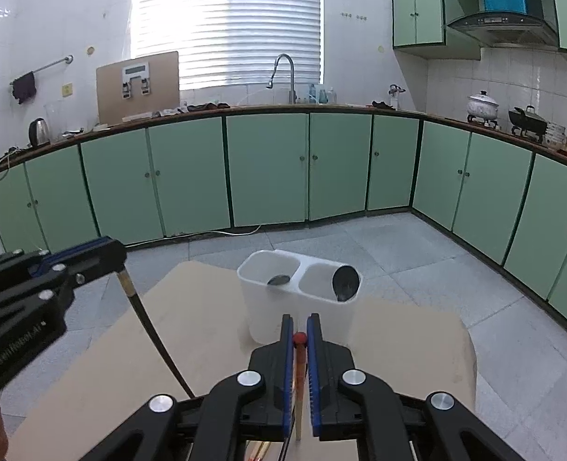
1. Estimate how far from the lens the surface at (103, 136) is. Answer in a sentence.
The distance from the camera to the surface at (103, 136) is 1.287 meters.
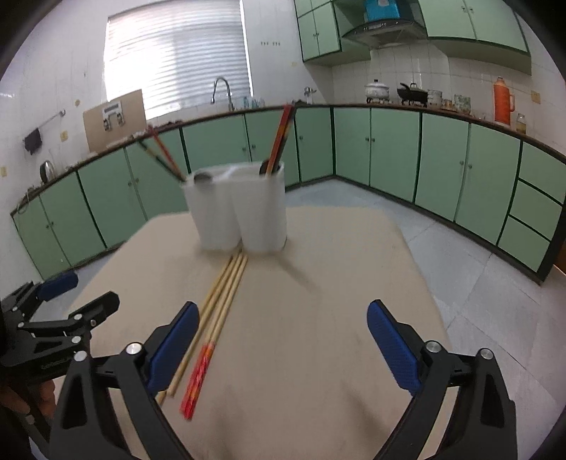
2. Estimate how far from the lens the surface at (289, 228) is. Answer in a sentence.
The distance from the camera to the surface at (289, 228) is 0.380 meters.
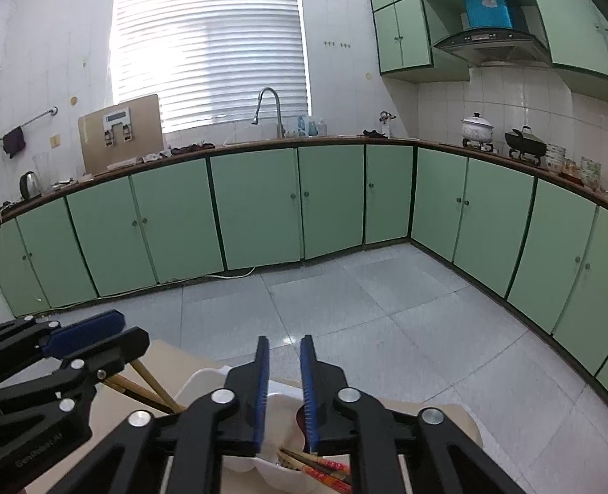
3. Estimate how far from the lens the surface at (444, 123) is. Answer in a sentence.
The distance from the camera to the surface at (444, 123) is 1.970 meters.
